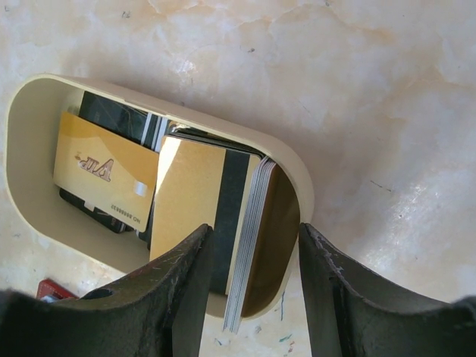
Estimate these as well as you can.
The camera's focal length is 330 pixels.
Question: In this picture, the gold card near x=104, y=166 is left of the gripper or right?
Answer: Should be left.

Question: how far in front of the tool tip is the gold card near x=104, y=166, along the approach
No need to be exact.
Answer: Roughly 6 cm.

